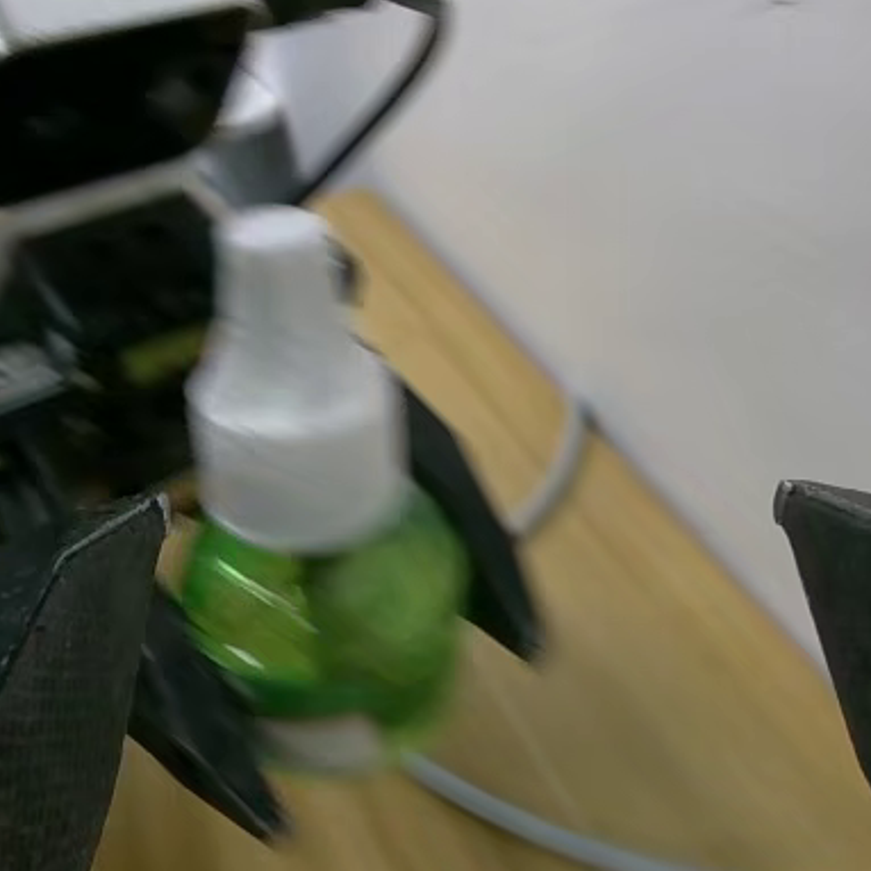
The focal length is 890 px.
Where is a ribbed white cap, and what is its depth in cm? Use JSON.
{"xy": [296, 426], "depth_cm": 12.2}
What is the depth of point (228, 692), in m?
0.138
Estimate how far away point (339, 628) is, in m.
0.135
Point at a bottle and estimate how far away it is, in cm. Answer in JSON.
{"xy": [321, 590], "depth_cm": 13.4}
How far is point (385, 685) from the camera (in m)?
0.138
